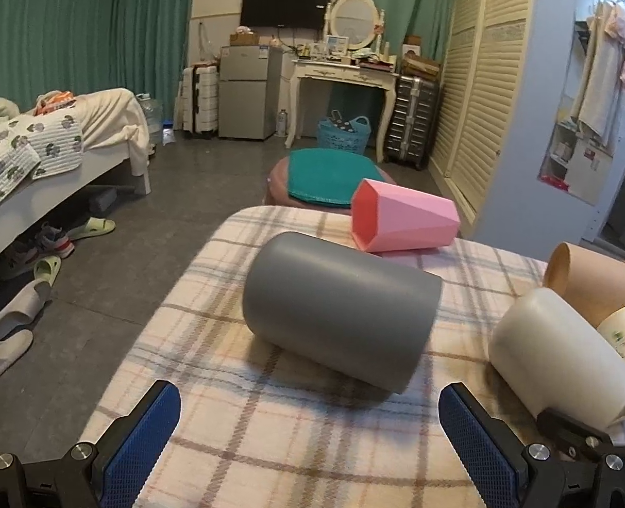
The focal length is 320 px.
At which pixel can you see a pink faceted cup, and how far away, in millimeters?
[403,223], 272 millimeters

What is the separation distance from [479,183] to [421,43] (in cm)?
156.4

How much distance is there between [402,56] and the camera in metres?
2.12

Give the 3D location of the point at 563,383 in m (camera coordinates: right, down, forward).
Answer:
(0.143, 0.067, 0.125)

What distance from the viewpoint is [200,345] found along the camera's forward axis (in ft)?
0.62

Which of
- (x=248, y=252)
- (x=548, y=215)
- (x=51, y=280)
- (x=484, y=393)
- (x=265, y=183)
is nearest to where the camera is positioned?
(x=484, y=393)

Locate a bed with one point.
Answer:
(11, 174)

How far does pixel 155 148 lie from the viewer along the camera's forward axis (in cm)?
224.8

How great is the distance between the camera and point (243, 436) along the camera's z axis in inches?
5.61

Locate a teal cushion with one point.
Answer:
[325,179]

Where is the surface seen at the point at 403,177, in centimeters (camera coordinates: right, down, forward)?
(62.5, -53.7, 209.0)

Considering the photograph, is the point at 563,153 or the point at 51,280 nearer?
the point at 51,280

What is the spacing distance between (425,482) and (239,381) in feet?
0.40

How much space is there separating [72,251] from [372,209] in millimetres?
1331

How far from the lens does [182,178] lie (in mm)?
1740

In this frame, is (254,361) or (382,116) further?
(382,116)

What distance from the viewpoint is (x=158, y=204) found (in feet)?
4.75

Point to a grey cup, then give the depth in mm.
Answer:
(341, 308), 151 mm

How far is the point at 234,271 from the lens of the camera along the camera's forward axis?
25.6cm

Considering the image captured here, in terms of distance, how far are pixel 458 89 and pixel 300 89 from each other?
3.946 ft

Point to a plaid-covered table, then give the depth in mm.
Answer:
(300, 483), 124 mm

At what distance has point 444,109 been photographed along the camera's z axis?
2.07m
